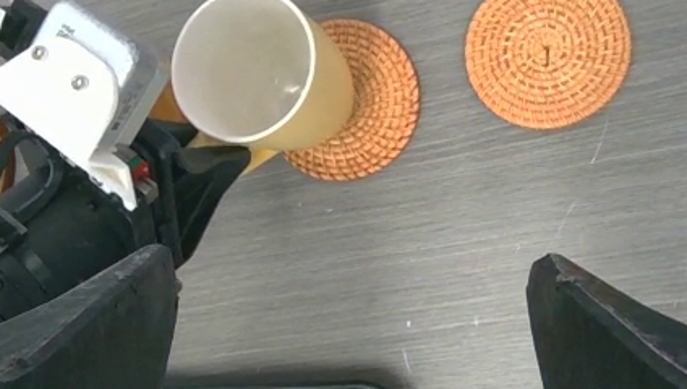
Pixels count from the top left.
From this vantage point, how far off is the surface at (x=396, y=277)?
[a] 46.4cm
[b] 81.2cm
a

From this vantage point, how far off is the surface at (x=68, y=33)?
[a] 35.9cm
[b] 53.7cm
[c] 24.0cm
c

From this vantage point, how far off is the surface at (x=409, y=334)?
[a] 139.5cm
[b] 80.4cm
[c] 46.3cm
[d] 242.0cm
c

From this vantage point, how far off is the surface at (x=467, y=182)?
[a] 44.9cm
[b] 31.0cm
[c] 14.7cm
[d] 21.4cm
a

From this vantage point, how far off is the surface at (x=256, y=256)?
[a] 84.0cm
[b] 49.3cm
b

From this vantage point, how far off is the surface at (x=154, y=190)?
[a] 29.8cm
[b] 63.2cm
a

